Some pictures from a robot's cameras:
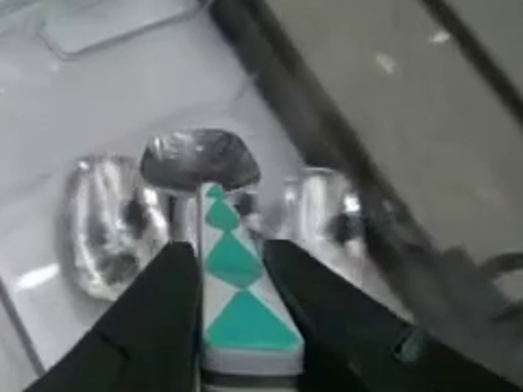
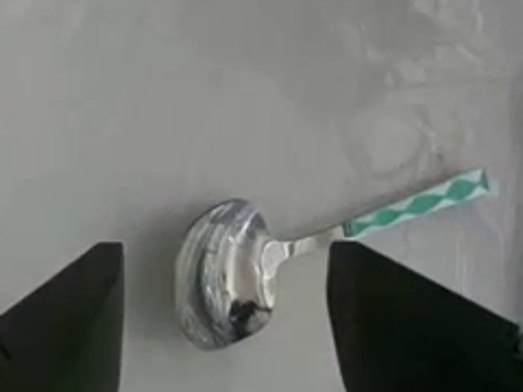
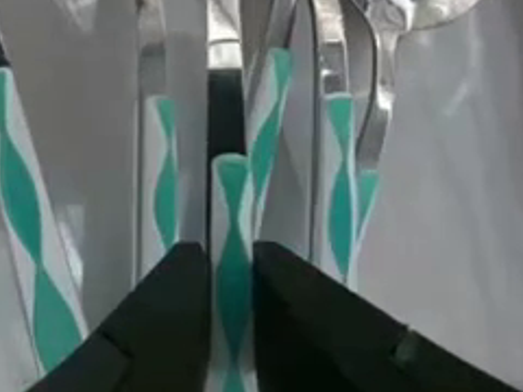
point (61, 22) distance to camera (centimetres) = 12.0
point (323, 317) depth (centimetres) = 8.1
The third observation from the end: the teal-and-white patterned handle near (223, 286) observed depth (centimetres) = 9.1
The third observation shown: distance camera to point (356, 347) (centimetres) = 7.4
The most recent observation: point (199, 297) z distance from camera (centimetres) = 8.5
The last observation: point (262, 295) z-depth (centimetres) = 9.6
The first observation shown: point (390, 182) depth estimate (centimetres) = 31.7
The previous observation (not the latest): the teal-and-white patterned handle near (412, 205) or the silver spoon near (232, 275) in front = silver spoon
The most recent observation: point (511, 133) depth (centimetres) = 17.0
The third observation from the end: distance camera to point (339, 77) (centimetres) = 34.1
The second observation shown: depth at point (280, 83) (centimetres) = 22.4
